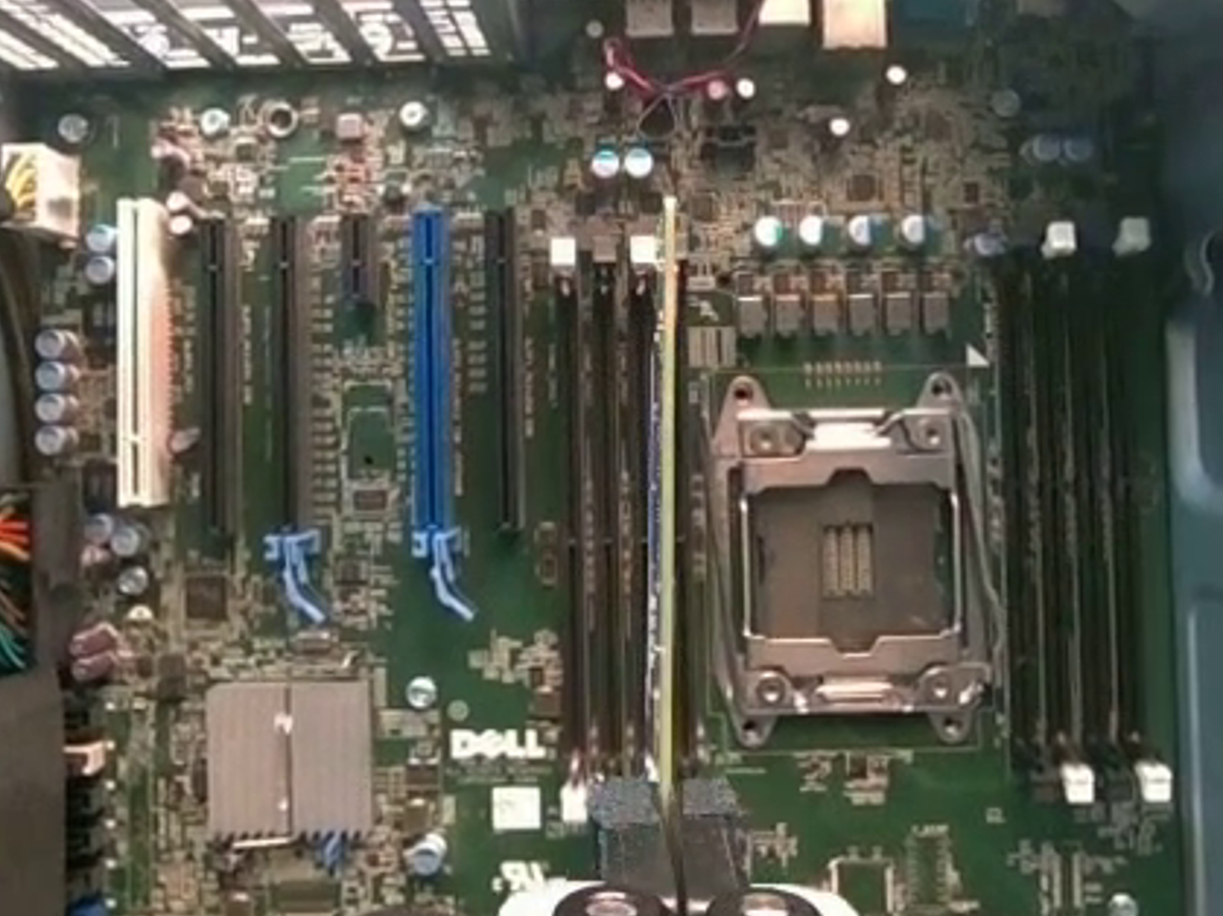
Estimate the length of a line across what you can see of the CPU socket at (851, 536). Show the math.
True span: about 8.4 cm
Edges: (850, 411), (854, 714)
Apparent span = sqrt((854 - 850)^2 + (714 - 411)^2) = 303 px
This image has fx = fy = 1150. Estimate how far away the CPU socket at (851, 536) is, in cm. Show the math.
Distance = focal length * true span / apparent span = 1150 * 8.4 / 303 = 31.9 cm
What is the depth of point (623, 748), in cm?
31.9
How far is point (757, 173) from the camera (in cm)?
33.0
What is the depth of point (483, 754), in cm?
32.3
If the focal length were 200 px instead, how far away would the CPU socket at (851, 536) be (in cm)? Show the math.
Distance = focal length * true span / apparent span = 200 * 8.4 / 303 = 5.5 cm
